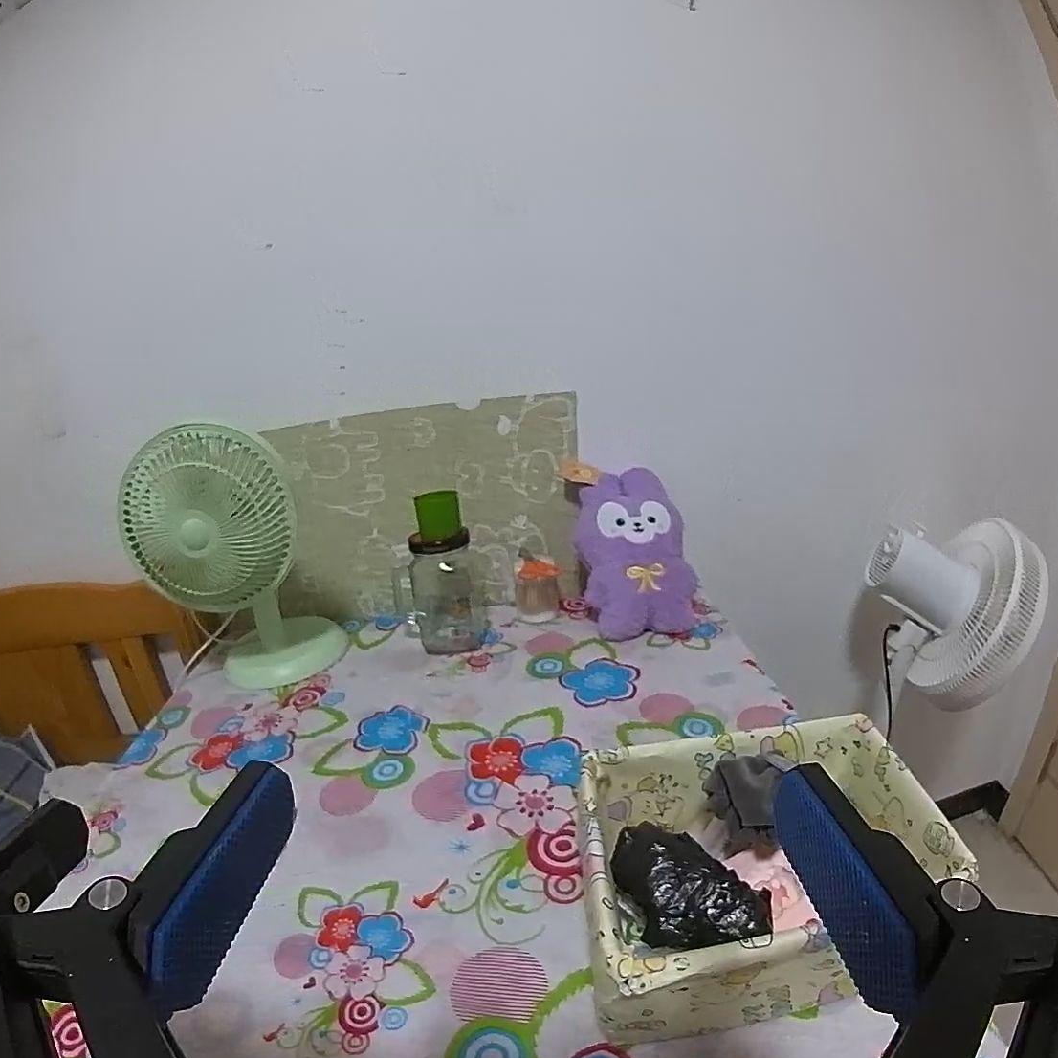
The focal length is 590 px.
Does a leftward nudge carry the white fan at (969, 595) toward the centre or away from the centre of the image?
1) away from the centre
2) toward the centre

2

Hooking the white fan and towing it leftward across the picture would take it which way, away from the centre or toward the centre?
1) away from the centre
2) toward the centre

2

